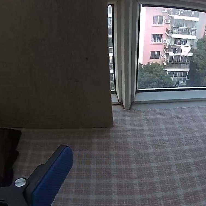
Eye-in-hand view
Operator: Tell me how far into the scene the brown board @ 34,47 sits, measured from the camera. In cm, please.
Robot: 36.9 cm
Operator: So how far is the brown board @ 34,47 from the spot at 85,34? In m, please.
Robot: 0.130 m
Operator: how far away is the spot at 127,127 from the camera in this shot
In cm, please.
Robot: 47.3 cm
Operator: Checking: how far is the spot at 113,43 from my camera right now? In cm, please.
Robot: 42.9 cm
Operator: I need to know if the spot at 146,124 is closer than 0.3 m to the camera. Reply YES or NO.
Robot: NO
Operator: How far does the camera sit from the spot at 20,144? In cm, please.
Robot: 46.2 cm
